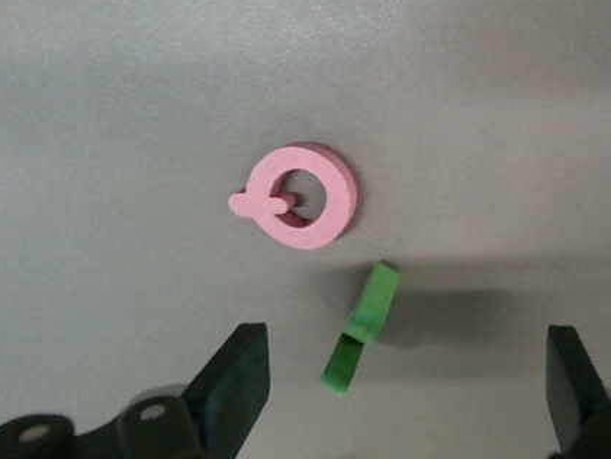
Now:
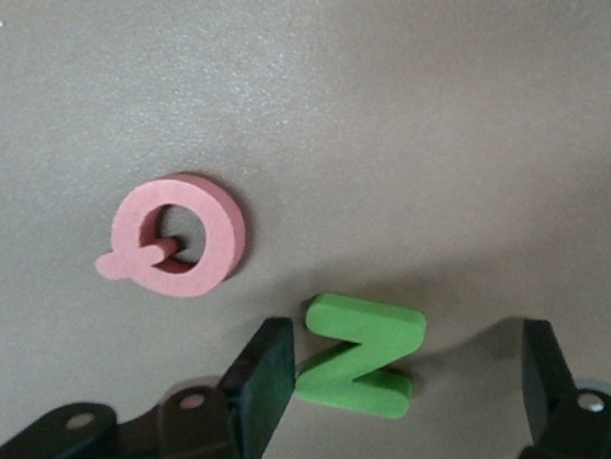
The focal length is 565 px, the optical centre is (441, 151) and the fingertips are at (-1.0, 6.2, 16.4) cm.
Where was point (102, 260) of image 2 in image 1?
[234, 198]
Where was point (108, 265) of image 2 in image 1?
[238, 203]
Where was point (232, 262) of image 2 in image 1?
[342, 228]
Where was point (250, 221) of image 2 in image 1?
[362, 196]
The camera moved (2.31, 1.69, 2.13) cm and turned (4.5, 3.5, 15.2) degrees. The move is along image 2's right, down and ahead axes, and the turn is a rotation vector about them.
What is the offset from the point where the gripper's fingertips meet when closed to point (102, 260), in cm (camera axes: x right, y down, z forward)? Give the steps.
In image 1: (234, 198)
Lens distortion: small
With the camera's turn undone = (234, 198) rotated by (-4.5, -3.5, -15.2) degrees = (218, 304)
Shift in x = 218 - 102 = 116 px
Pixels from centre = 218 - 441 = -223 px
Depth = (focal length · move right - pixels from centre · move ahead) / shift = (565 · 2.31 - (-223) · 2.13) / 116 = (1305.15 - (-474.99)) / 116 = 1780.14 / 116 = 15.3 cm
Right of the camera = (x - centre x) · depth / focal length = (102 - 441) · 15.3 / 565 = -9.2 cm
Down from the camera = (y - centre y) · depth / focal length = (260 - 151) · 15.3 / 565 = 3.0 cm
From the fingertips = (right, down, depth) - fingertips = (-9.2, 3.0, 15.3) - (-1.0, 6.2, 16.4) = (-8.2, -3.2, -1.1) cm
Between the fingers? no
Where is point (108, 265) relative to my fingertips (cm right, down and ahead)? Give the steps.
In image 1: (238, 203)
Lens distortion: small
With the camera's turn undone = (238, 203) rotated by (-4.5, -3.5, -15.2) degrees = (223, 308)
Shift in x = 223 - 108 = 115 px
Pixels from centre = 223 - 441 = -218 px
Depth = (focal length · move right - pixels from centre · move ahead) / shift = (565 · 2.31 - (-218) · 2.13) / 115 = (1305.15 - (-464.34)) / 115 = 1769.49 / 115 = 15.4 cm
Right of the camera = (x - centre x) · depth / focal length = (108 - 441) · 15.4 / 565 = -9.1 cm
Down from the camera = (y - centre y) · depth / focal length = (265 - 151) · 15.4 / 565 = 3.1 cm
From the fingertips = (right, down, depth) - fingertips = (-9.1, 3.1, 15.4) - (-1.0, 6.2, 16.4) = (-8.1, -3.1, -1.0) cm
Between the fingers? no
